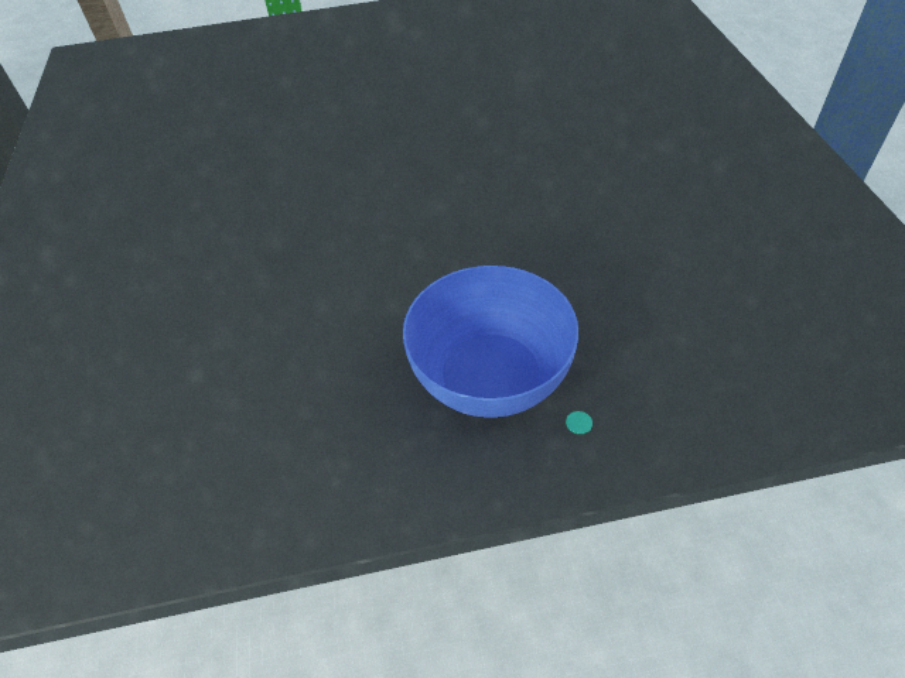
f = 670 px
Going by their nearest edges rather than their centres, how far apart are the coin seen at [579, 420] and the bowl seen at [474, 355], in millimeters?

32

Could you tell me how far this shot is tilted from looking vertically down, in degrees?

39

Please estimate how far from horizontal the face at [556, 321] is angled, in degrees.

70

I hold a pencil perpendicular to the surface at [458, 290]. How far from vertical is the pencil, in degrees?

77

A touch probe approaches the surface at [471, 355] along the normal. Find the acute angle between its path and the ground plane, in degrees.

90

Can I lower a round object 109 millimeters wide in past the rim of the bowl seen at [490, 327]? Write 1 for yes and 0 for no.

1

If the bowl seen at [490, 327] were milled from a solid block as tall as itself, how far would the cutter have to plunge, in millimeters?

70

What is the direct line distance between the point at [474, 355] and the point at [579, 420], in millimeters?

127

